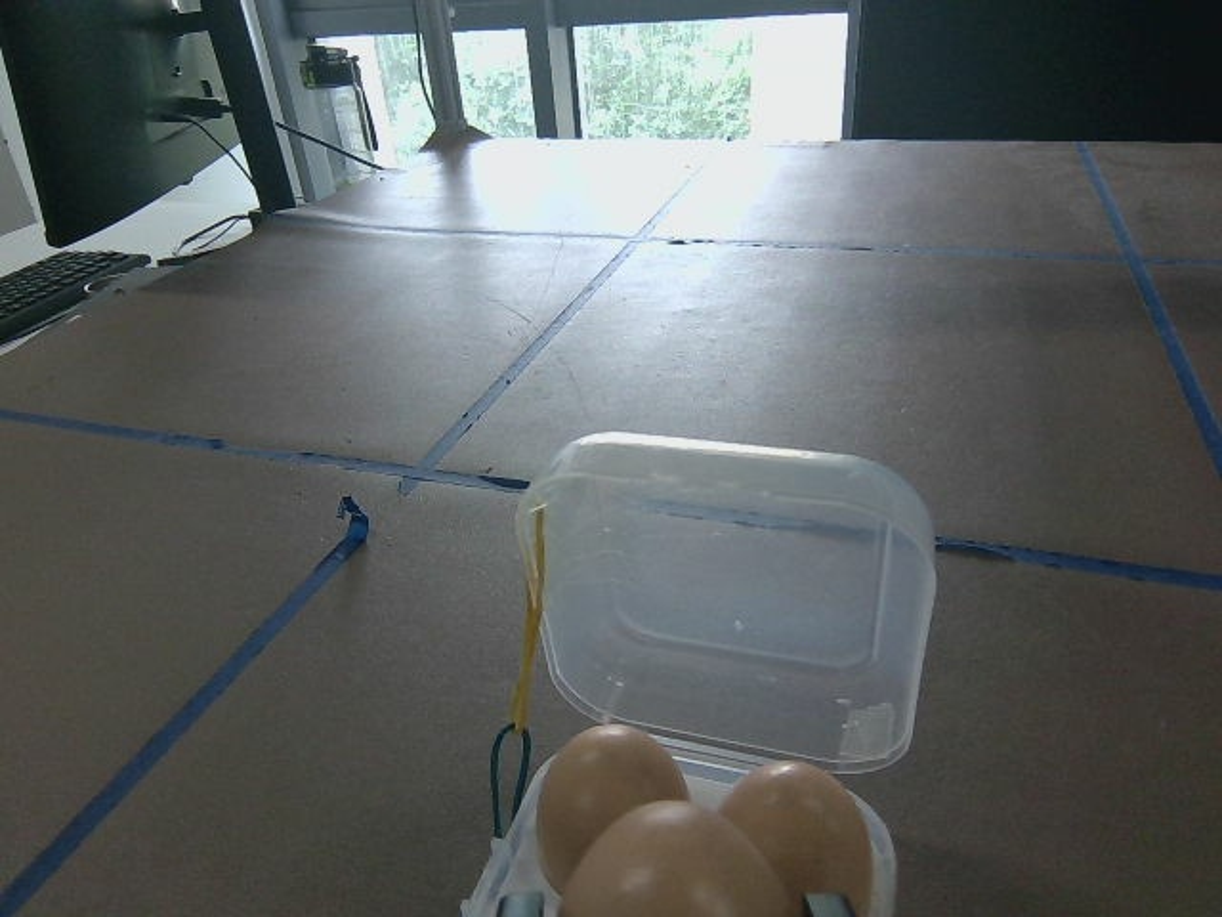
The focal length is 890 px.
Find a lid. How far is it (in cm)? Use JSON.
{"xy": [739, 591], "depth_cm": 25.3}
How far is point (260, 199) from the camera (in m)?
1.02
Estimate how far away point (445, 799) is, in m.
0.30
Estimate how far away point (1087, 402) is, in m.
0.49
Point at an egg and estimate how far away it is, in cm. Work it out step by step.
Position in the image: (613, 768)
Edge pixels: (537, 837), (659, 746)
Apparent span = sqrt((659 - 537)^2 + (837 - 746)^2) = 152 px
Actual span: about 3.9 cm
Distance from the camera = focal length * actual span / apparent span = 890 * 3.9 / 152 = 22.8 cm
